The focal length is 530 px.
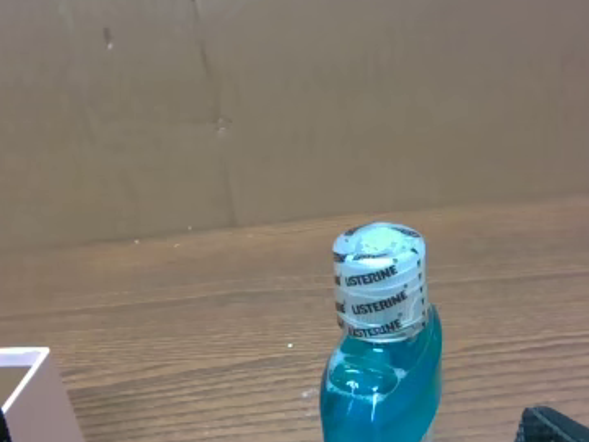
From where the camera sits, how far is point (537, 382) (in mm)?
354

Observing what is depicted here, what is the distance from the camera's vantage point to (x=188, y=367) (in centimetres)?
40.6

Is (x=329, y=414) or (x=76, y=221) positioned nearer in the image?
(x=329, y=414)

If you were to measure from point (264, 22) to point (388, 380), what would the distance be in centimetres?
45.3

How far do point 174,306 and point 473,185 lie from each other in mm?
356

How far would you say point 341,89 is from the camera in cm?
57.1

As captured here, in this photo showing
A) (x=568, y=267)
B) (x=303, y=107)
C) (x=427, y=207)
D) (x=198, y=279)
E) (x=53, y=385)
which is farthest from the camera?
(x=427, y=207)

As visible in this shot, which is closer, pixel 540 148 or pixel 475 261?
pixel 475 261

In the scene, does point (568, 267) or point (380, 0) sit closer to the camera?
point (568, 267)

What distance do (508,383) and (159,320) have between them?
11.34 inches

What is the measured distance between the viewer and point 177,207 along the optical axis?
631 millimetres

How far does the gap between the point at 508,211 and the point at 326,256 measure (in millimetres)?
206

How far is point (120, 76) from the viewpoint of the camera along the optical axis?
568 millimetres

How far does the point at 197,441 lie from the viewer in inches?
13.20

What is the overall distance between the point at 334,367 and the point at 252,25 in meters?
0.444

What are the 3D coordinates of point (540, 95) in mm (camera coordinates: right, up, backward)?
(252, 128, -569)

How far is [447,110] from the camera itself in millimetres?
578

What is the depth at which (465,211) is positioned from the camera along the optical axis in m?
0.603

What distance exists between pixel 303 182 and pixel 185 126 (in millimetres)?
147

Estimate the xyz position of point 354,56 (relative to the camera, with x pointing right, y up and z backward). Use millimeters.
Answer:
(60, 168, -558)

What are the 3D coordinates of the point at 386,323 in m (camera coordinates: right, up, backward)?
(0.030, -0.034, -0.177)

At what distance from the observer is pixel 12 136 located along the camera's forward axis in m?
0.597

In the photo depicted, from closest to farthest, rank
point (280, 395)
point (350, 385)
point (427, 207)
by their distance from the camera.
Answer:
1. point (350, 385)
2. point (280, 395)
3. point (427, 207)
